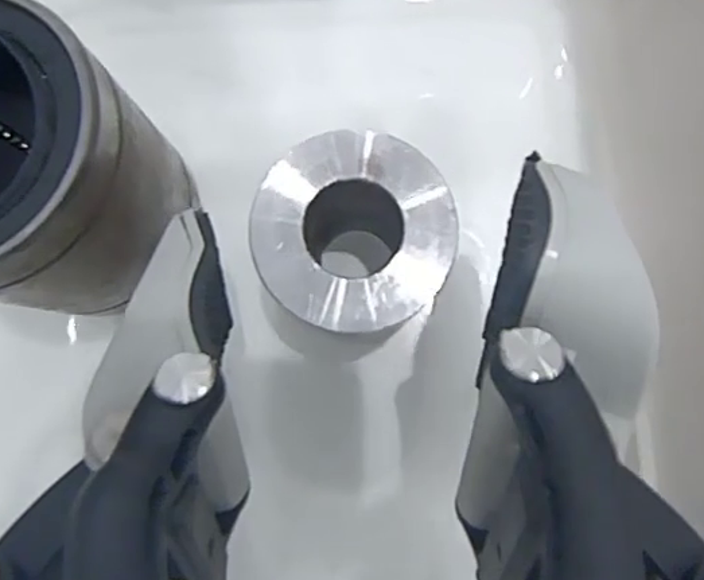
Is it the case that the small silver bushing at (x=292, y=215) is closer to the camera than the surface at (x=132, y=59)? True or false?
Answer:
True
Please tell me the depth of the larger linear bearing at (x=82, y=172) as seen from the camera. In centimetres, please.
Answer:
10.1 centimetres
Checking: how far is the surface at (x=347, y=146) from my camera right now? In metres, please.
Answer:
0.119 metres
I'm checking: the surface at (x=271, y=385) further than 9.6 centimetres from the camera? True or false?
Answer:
True
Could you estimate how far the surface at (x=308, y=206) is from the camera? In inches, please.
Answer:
4.7 inches
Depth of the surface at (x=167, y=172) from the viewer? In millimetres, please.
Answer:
143 millimetres
